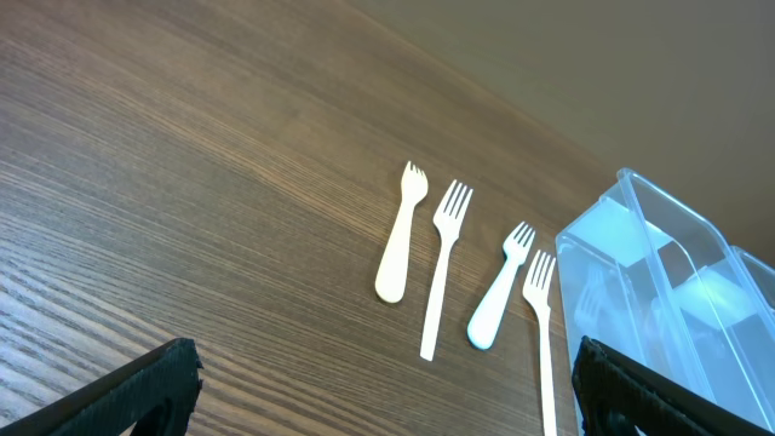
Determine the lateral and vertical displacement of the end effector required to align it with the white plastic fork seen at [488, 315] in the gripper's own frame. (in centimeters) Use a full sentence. The gripper should go 7.8 cm to the right and 12.9 cm down.
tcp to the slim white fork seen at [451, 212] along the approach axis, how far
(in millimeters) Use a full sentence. Counting only the direction the gripper points, the slim white fork seen at [451, 212] is ahead of the jaw tips by 258 mm.
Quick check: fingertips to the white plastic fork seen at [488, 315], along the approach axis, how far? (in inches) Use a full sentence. Along where the gripper points, the separation between its tips and the white plastic fork seen at [488, 315] is 6.7 in.
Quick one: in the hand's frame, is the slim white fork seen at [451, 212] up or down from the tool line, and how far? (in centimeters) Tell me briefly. It's 8.2 cm down in the gripper's frame.
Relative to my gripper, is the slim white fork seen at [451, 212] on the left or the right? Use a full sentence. To grasp the slim white fork seen at [451, 212], the jaws have to slide right.
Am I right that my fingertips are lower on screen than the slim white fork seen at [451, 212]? Yes.
